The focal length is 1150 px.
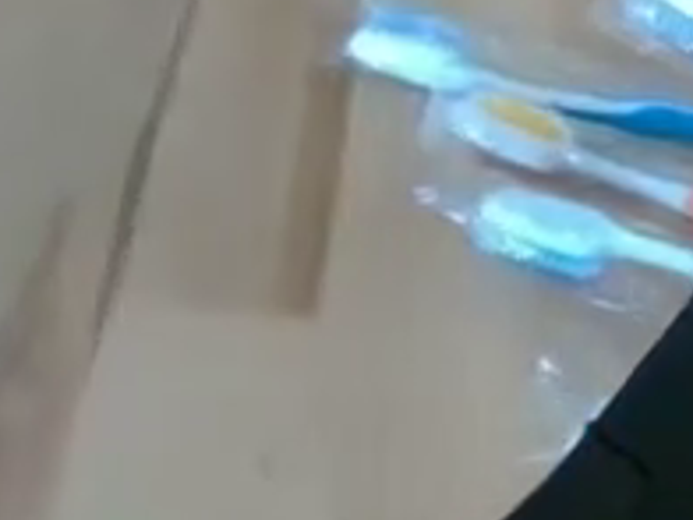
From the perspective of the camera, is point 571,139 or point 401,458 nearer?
point 401,458

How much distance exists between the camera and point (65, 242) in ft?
0.913

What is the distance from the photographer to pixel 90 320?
0.884ft

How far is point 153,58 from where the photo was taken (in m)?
0.307

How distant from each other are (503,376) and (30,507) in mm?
99

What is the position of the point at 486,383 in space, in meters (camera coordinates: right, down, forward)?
(0.032, 0.028, 0.267)

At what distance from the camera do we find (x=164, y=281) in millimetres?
275

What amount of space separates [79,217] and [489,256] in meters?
0.094

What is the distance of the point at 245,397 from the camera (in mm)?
262

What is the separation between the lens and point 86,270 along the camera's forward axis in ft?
0.903

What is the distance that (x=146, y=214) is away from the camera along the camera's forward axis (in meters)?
0.284

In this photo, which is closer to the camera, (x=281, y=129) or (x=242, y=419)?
(x=242, y=419)

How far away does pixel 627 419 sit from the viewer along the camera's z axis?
77 millimetres

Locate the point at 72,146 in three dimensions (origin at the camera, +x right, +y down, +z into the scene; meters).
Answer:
(-0.062, -0.027, 0.291)

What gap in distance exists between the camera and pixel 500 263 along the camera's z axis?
0.284 meters

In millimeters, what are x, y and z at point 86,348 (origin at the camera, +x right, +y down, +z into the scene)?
(-52, 18, 266)

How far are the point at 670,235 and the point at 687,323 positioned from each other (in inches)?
7.95

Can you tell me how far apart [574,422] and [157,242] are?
4.07 inches

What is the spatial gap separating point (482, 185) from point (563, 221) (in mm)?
24

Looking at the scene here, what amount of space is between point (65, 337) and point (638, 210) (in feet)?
0.453
